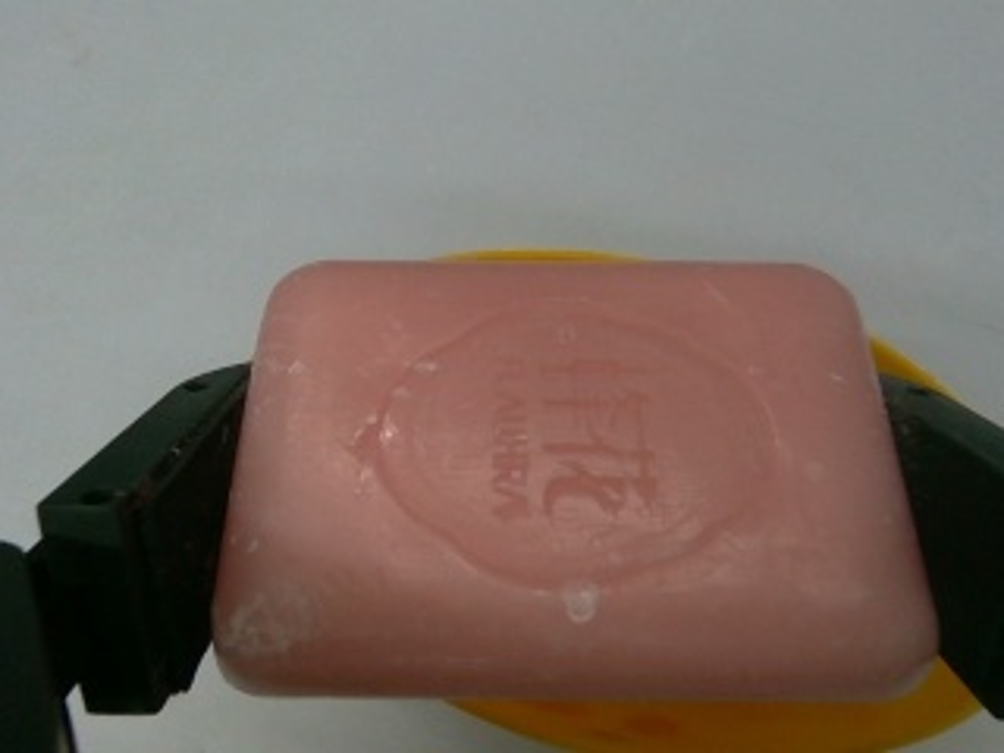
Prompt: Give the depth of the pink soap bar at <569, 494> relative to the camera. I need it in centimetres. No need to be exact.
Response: roughly 7 cm

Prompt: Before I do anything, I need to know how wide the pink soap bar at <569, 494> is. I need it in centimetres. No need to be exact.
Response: roughly 5 cm

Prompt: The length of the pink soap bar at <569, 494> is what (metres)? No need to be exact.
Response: roughly 0.08 m

